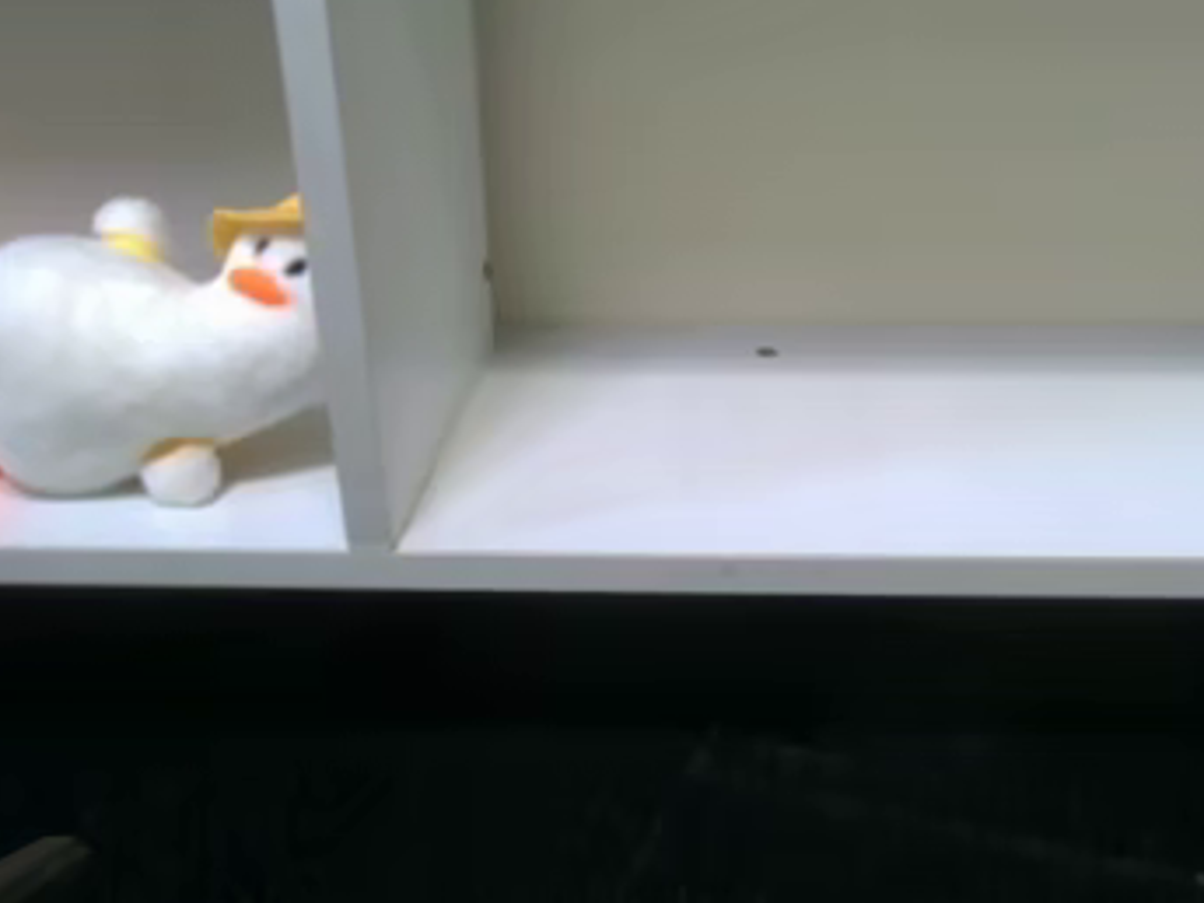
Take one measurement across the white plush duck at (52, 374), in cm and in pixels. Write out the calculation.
True span ≈ 7.5 cm
Edge pixels: (52, 239), (52, 491)
Span in the image = 491 - 239 = 252 px
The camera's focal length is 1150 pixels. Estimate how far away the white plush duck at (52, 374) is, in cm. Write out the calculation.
Depth = focal length · true span / span in the image = 1150 · 7.5 / 252 = 34.2 cm
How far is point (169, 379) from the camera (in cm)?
33.1
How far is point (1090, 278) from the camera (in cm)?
45.9
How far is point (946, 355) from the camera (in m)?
0.443
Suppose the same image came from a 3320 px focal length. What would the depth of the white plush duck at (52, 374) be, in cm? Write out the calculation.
Depth = focal length · true span / span in the image = 3320 · 7.5 / 252 = 98.8 cm
